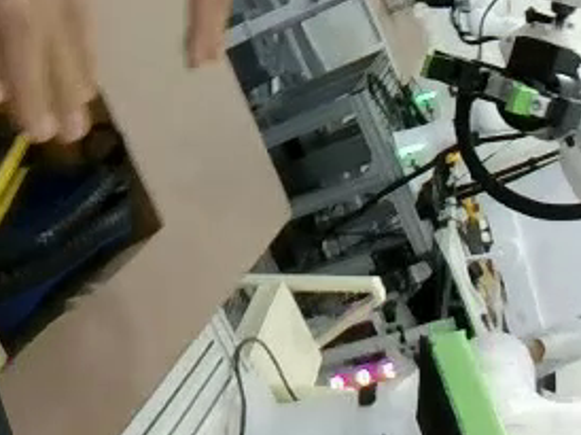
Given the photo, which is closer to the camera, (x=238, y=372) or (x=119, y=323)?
(x=119, y=323)

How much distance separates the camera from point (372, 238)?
270.9 centimetres

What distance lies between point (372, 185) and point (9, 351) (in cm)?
216.2

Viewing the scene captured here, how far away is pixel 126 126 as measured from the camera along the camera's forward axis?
74.7 cm

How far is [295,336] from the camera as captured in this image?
4.926ft

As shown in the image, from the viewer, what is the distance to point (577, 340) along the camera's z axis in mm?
2692

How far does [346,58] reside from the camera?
158.56 inches

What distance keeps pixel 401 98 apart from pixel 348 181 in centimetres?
49.8

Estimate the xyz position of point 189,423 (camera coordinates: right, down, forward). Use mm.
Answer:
(-121, 259, 935)

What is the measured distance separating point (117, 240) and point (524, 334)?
2.249 metres

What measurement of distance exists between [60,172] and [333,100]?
219.5 cm

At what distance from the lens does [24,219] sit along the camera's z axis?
441 mm

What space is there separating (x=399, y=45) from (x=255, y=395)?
1.692 metres

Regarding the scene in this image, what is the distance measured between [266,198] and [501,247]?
1.822 meters

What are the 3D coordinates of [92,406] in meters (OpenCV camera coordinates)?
(-0.152, 0.150, 0.577)

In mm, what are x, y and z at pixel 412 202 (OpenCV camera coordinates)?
(399, -45, 2492)

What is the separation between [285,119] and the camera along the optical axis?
2750mm

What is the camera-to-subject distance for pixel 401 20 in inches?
103.47

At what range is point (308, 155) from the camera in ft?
9.578
